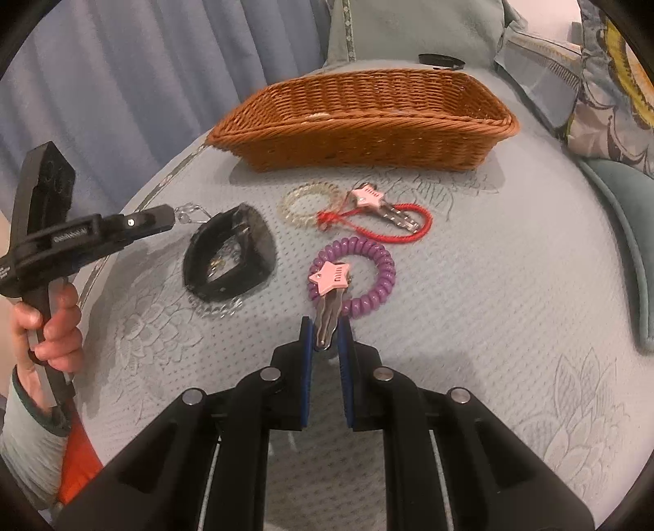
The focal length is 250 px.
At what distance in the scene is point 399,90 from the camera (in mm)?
257

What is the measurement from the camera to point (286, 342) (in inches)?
5.37

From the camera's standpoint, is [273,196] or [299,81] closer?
[273,196]

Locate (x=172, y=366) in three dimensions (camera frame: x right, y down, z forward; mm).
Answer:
(-107, 70, 142)

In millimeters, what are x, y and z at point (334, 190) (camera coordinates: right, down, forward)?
(8, -60, 198)

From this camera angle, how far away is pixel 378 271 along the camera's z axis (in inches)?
5.92

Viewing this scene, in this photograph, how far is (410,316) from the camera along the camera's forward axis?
0.130m

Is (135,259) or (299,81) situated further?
(299,81)

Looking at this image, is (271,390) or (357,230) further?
(357,230)

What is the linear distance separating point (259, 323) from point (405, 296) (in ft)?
0.288

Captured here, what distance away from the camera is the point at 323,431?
0.105m

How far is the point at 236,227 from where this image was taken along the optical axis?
0.460 ft

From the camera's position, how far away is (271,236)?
7.04 inches

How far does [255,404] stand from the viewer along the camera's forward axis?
6.2 centimetres

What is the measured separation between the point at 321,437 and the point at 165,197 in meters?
0.340

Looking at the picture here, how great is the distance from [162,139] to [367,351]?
0.664 metres

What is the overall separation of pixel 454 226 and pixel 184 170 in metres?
0.379
